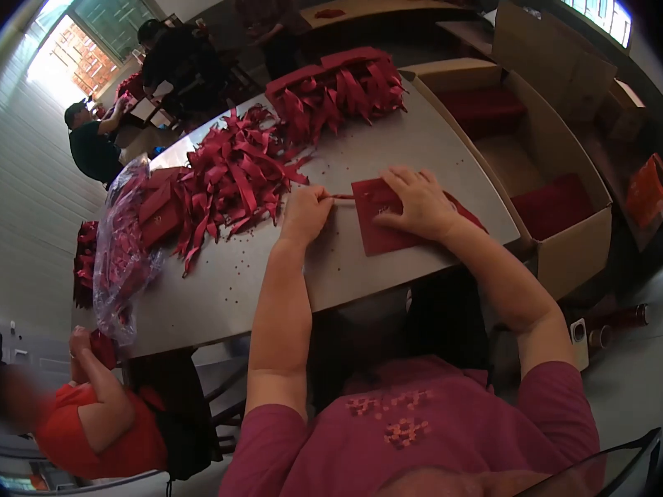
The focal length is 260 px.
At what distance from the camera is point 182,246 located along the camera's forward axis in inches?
20.63

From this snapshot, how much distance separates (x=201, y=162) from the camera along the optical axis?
0.520 metres

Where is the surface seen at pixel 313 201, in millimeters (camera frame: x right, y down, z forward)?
(-29, -76, 407)

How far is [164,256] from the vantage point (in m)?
0.523

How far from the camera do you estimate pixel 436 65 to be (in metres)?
0.678

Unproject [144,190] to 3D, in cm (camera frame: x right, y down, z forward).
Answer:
(-56.3, -18.5, 60.4)

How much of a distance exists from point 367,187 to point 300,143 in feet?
0.701

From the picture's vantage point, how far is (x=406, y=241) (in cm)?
41.7

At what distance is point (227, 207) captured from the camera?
0.529 meters

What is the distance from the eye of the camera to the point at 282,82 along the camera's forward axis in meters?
0.492

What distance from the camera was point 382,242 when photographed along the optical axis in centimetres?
42.0

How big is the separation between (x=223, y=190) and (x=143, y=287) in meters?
0.315

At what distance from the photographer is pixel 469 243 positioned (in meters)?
0.331

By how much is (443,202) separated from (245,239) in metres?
0.374

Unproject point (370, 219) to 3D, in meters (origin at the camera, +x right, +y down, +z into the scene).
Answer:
(0.065, -0.048, 0.421)

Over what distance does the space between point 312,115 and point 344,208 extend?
24.0 cm
